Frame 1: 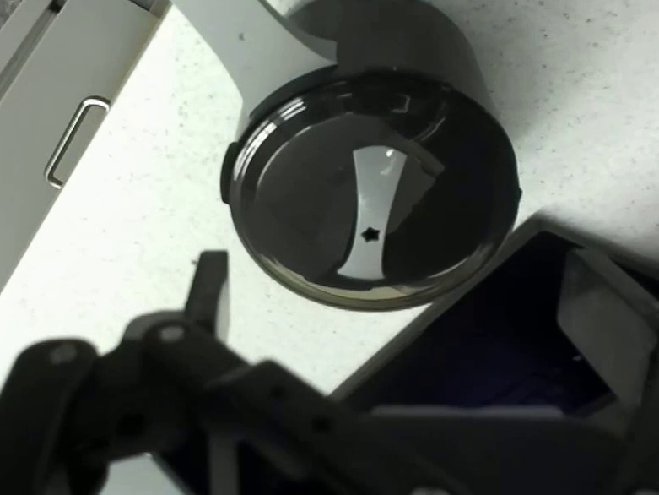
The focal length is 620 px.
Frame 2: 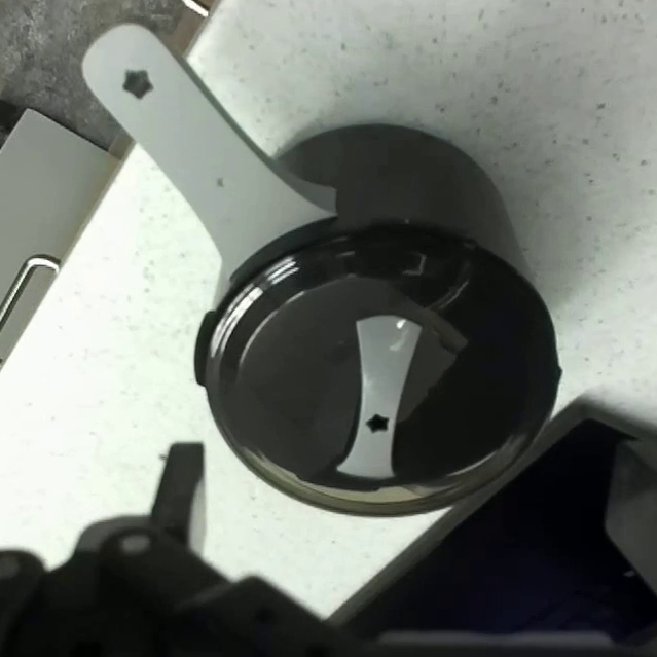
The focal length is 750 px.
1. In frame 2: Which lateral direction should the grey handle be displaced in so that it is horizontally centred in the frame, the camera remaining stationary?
right
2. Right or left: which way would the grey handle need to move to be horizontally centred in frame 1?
right
